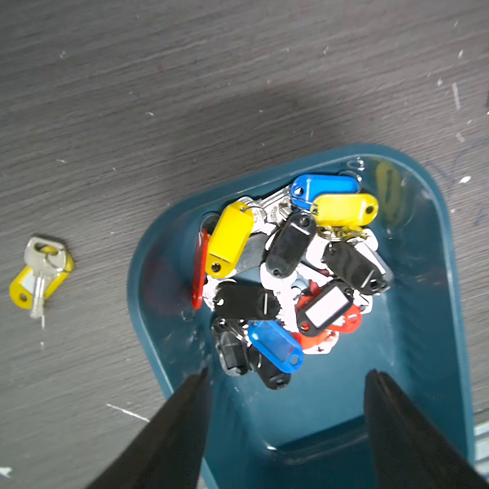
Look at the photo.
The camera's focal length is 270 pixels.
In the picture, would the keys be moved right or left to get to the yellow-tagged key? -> Left.
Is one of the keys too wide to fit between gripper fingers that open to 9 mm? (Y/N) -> Y.
